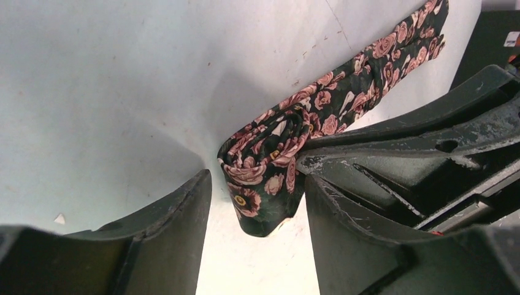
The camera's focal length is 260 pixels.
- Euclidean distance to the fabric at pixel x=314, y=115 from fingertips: 7.8 cm
